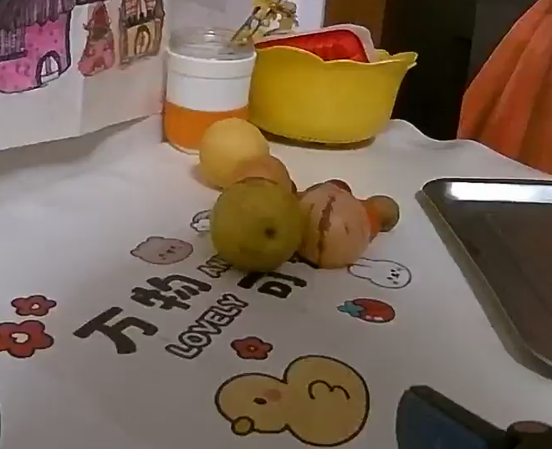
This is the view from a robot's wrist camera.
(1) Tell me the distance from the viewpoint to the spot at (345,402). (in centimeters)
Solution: ~24.8 centimeters
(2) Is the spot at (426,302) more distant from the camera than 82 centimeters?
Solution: no
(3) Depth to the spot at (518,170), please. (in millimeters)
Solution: ~674 millimeters
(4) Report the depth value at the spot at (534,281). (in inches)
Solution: ~15.3 inches
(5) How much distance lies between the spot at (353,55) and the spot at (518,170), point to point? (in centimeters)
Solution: ~24.0 centimeters
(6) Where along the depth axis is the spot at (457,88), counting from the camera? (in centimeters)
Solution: ~93.7 centimeters
